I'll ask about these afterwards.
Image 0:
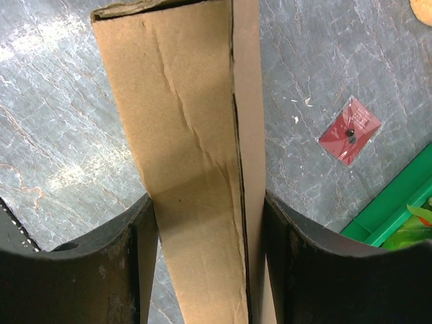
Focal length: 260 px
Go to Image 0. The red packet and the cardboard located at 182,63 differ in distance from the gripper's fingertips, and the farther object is the red packet.
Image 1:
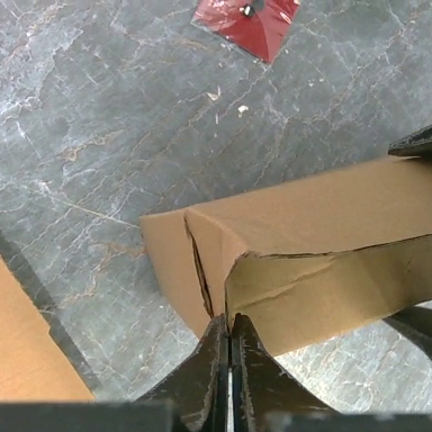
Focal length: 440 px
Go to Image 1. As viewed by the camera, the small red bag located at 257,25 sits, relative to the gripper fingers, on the right.
